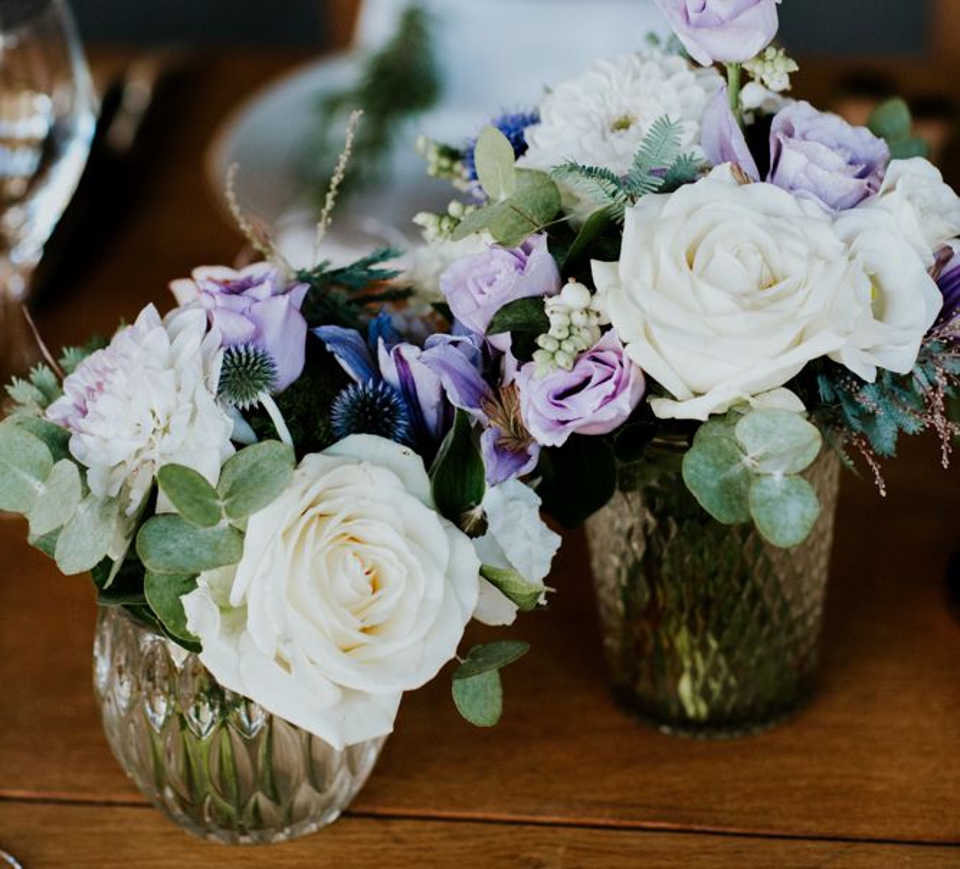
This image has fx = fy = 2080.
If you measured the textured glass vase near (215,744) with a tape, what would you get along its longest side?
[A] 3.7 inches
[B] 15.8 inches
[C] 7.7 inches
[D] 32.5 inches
A

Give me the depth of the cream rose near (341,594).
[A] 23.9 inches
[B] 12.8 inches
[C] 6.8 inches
A

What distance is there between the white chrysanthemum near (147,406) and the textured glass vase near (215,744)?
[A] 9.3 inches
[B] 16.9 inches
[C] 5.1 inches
C

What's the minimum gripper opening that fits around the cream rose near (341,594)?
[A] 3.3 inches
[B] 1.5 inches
A

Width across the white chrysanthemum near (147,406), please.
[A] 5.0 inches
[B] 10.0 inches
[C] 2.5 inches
C

